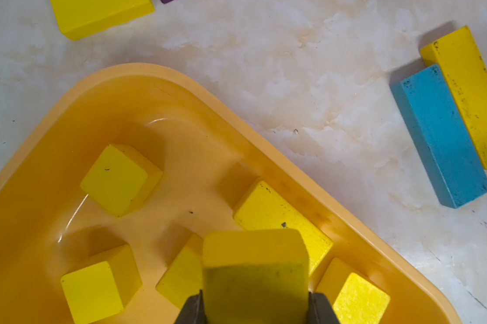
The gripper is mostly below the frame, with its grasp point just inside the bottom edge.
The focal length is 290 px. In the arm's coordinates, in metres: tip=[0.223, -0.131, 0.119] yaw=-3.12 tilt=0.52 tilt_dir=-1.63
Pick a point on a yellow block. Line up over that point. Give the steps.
Yellow block: pixel (256, 260)
Going straight down, the gripper lands at: (251, 314)
Gap right in the picture: about 0.000 m
Gap up in the picture: about 0.021 m
Picture right, in the arm's axes = (cos(yaw), sin(yaw)) = (cos(-3.12), sin(-3.12)) = (-1.000, -0.022)
Picture up, in the arm's axes = (-sin(yaw), cos(yaw)) = (0.022, -1.000)
Move = gap right * picture right + gap up * picture up = 0.000 * (-1.000, -0.022) + 0.021 * (0.022, -1.000) = (0.000, -0.021) m
New position = tip + move = (0.223, -0.131) + (0.000, -0.021) = (0.223, -0.152) m
Distance to move = sqrt(0.000^2 + (-0.021)^2) = 0.021 m
Lined up already (within 0.02 m)? 0.021 >= 0.02, so no
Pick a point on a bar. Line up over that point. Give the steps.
Bar: pixel (471, 97)
Going straight down, the gripper lands at: (251, 314)
Gap right in the picture: about 0.155 m
Gap up in the picture: about 0.087 m
Picture right, in the arm's axes = (cos(yaw), sin(yaw)) = (cos(-3.12), sin(-3.12)) = (-1.000, -0.022)
Picture up, in the arm's axes = (-sin(yaw), cos(yaw)) = (0.022, -1.000)
Move = gap right * picture right + gap up * picture up = 0.155 * (-1.000, -0.022) + 0.087 * (0.022, -1.000) = (-0.153, -0.090) m
New position = tip + move = (0.223, -0.131) + (-0.153, -0.090) = (0.070, -0.221) m
Distance to move = sqrt((-0.153)^2 + (-0.090)^2) = 0.178 m
Lined up already (within 0.02 m)? 0.178 >= 0.02, so no
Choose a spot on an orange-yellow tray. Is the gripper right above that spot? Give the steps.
Orange-yellow tray: pixel (146, 73)
Going straight down, the gripper lands at: (251, 314)
Gap right in the picture: about -0.048 m
Gap up in the picture: about 0.087 m
Picture right, in the arm's axes = (cos(yaw), sin(yaw)) = (cos(-3.12), sin(-3.12)) = (-1.000, -0.022)
Picture up, in the arm's axes = (-sin(yaw), cos(yaw)) = (0.022, -1.000)
Move = gap right * picture right + gap up * picture up = -0.048 * (-1.000, -0.022) + 0.087 * (0.022, -1.000) = (0.050, -0.086) m
New position = tip + move = (0.223, -0.131) + (0.050, -0.086) = (0.273, -0.217) m
Distance to move = sqrt(0.050^2 + (-0.086)^2) = 0.099 m
Lined up (within 0.02 m)? 0.099 >= 0.02, so no
